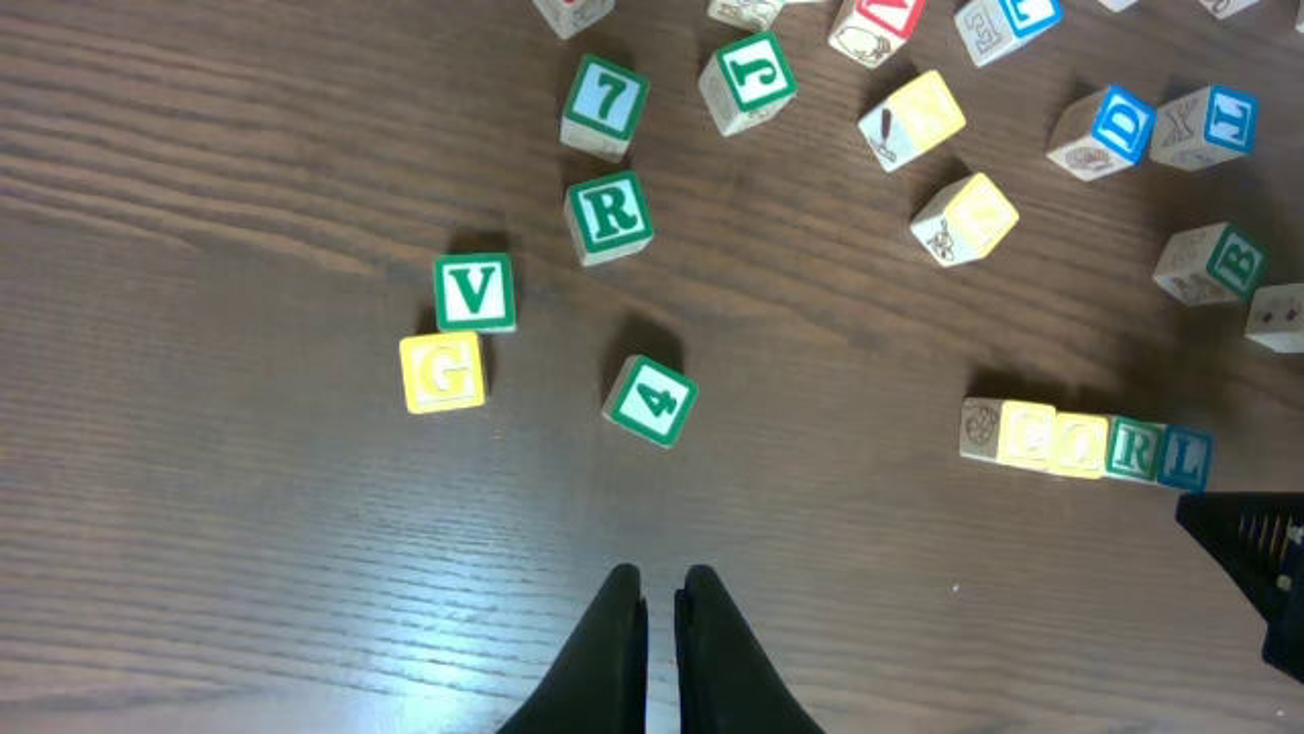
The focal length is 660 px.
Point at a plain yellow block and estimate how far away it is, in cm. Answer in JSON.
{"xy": [441, 355], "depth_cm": 26.3}
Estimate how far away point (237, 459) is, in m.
0.277
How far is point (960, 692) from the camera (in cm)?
33.8
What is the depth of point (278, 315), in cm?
28.1
